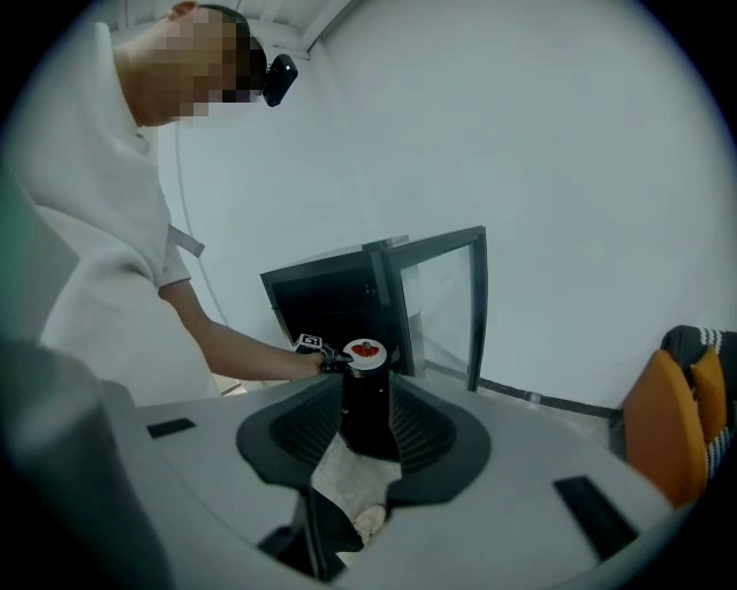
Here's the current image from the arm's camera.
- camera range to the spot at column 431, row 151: 23.0 in
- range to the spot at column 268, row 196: 31.9 in
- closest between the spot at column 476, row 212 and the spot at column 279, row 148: The spot at column 476, row 212
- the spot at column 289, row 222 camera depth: 34.6 in
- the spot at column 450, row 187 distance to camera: 24.0 in
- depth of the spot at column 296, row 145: 30.2 in
